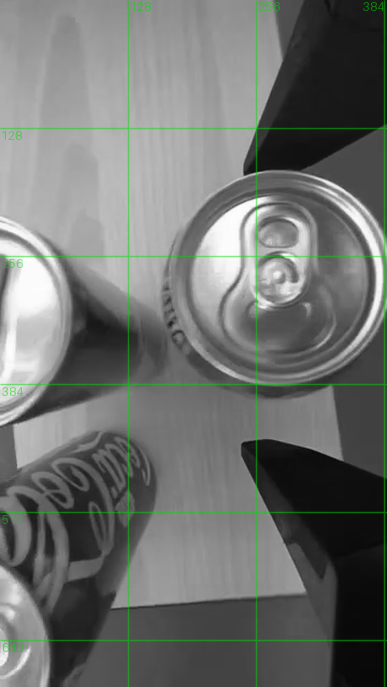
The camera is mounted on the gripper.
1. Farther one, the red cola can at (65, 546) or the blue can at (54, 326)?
red cola can
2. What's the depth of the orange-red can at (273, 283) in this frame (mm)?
89
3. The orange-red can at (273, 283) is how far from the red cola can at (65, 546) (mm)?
94
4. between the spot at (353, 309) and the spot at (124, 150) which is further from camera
spot at (124, 150)
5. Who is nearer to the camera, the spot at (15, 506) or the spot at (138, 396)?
spot at (15, 506)
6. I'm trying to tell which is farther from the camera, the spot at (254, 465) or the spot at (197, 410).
spot at (197, 410)
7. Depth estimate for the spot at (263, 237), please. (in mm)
90
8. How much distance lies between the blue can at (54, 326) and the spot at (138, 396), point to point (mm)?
140
